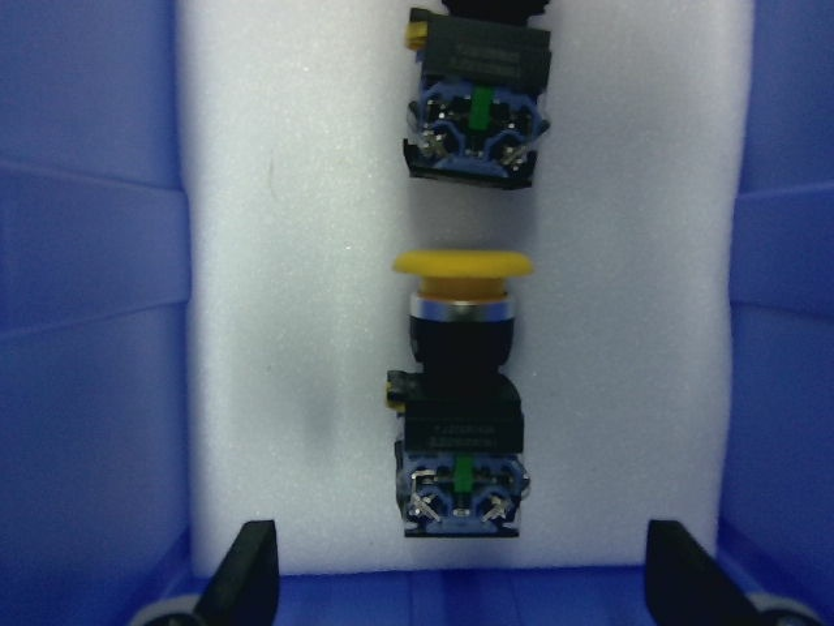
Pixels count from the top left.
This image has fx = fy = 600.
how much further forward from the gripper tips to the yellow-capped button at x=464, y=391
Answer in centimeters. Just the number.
0.8
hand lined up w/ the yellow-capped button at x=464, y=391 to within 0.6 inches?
no
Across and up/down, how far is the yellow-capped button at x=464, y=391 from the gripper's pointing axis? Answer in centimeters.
left by 0.1; up by 3.6
